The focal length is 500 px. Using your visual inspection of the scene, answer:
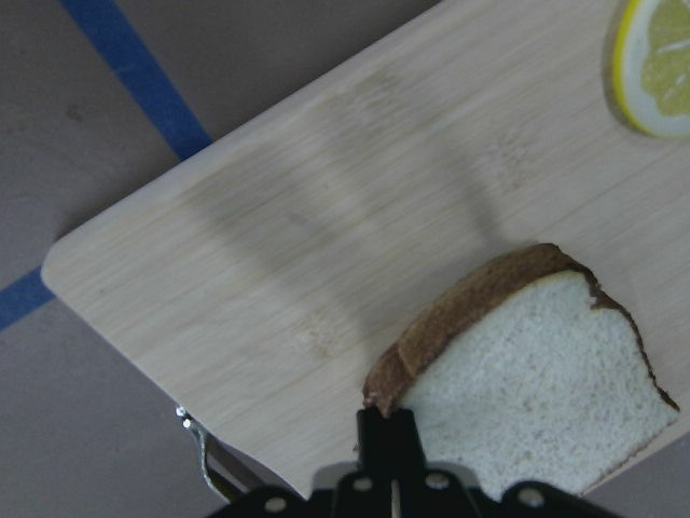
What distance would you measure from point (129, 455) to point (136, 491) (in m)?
0.019

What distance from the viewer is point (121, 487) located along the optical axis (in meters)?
0.183

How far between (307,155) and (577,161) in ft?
0.267

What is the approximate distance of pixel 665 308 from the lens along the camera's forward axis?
0.637 feet

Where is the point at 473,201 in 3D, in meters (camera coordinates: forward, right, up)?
(0.146, 0.037, 0.017)

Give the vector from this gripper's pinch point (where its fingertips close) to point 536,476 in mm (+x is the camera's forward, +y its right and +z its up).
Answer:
(14, 54, -18)

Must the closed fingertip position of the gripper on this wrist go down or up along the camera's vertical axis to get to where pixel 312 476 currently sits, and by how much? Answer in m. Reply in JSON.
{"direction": "down", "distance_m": 0.022}

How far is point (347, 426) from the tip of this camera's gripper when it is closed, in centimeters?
2.0

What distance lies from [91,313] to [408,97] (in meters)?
0.099

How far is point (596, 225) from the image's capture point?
16.3cm

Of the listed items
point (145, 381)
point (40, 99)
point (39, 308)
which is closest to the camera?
point (40, 99)

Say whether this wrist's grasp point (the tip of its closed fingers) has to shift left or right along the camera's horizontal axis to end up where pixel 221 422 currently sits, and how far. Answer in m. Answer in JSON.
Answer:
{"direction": "left", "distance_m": 0.052}

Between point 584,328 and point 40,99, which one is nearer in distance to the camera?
point 40,99

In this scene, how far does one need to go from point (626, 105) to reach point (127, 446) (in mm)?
193

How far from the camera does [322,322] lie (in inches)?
5.98

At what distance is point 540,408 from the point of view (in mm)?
162

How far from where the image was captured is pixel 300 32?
126mm

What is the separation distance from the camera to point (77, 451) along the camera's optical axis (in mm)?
170

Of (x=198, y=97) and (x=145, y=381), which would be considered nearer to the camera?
(x=198, y=97)

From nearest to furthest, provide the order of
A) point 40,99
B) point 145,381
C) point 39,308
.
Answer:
point 40,99
point 39,308
point 145,381

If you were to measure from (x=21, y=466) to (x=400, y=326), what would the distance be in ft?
0.444

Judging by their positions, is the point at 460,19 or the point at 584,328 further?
the point at 584,328

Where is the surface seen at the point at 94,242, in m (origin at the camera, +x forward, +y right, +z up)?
(0.125, -0.063, 0.004)

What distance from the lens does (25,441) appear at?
162 mm

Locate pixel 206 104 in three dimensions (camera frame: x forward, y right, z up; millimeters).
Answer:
(128, -36, 40)

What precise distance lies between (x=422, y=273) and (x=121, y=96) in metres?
0.095

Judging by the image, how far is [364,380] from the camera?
16.8 centimetres
